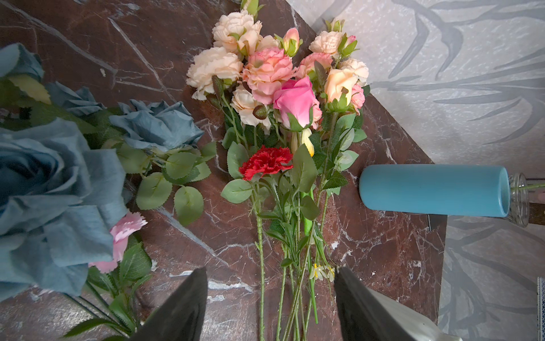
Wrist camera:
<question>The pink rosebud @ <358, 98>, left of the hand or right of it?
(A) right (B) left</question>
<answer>A</answer>
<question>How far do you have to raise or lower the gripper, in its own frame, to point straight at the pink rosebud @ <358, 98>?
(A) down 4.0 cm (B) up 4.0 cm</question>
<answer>B</answer>
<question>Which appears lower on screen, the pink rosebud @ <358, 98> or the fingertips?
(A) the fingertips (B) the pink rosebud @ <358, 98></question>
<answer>A</answer>
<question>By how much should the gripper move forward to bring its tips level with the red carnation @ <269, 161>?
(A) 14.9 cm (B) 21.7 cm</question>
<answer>A</answer>
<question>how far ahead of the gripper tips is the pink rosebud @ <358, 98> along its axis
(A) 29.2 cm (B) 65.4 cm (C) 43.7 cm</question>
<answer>A</answer>
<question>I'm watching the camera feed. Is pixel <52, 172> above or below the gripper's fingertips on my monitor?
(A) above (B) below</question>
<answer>A</answer>
